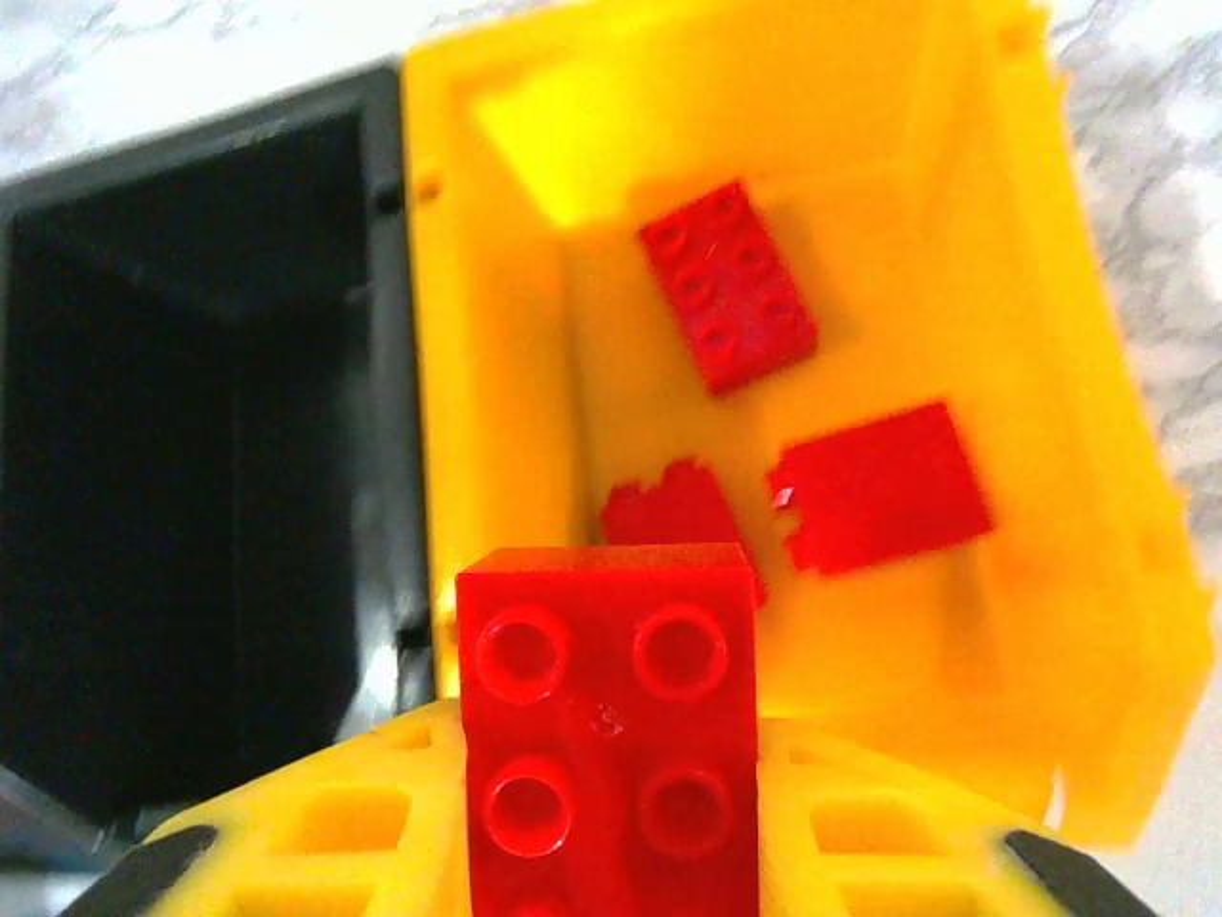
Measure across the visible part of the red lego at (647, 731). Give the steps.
True size ≈ 2.6 cm
Edges: (466, 737), (755, 729)
Size in the image = √((755 − 466)² + (737 − 729)²) = 289 px
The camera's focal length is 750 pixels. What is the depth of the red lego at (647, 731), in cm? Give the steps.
Distance from the camera = focal length × true size / size in the image = 750 × 2.6 / 289 = 6.7 cm
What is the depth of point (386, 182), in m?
0.158
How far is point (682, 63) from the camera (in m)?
0.163
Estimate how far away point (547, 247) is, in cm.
21.2
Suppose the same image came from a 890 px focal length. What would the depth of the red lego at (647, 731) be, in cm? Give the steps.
Distance from the camera = focal length × true size / size in the image = 890 × 2.6 / 289 = 8.0 cm
